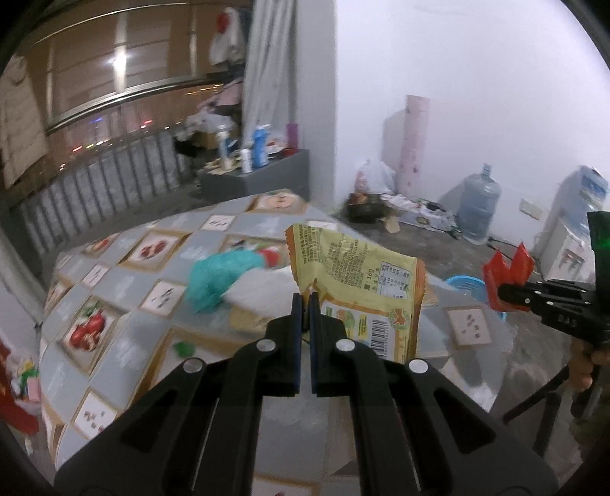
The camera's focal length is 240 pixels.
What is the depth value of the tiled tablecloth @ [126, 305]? 27 cm
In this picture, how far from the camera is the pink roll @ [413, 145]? 132 cm
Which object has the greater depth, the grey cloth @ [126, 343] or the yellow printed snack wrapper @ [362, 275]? the grey cloth
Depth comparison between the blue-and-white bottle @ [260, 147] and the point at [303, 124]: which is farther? the point at [303, 124]
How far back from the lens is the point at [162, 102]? 157 cm
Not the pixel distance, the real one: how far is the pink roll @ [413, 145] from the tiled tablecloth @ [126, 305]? 160 cm
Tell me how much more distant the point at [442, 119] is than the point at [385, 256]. 106 cm
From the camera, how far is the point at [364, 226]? 136 cm
